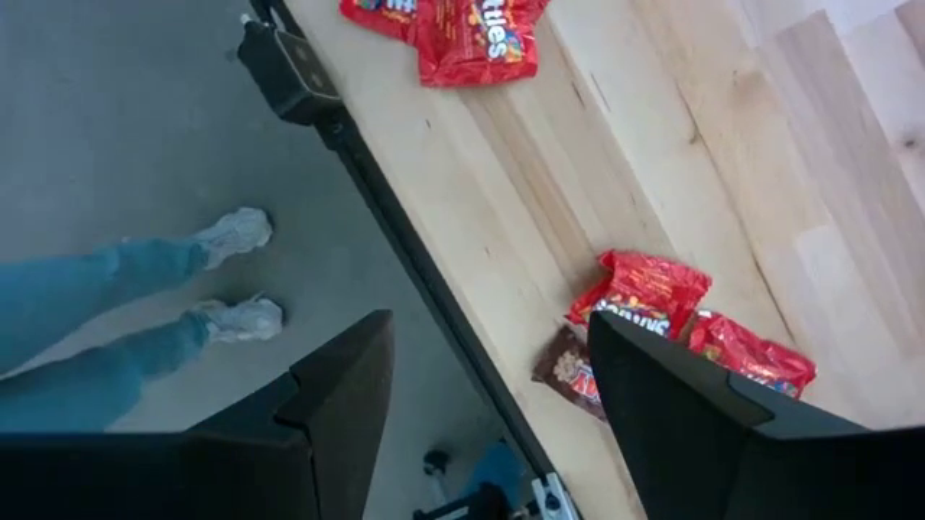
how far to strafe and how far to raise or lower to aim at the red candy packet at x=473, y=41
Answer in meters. left 0.003 m; up 0.078 m
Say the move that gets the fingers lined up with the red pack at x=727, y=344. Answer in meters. right 0.158 m; down 0.100 m
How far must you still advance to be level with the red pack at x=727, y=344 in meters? 0.161 m
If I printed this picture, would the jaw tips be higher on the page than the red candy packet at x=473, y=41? no
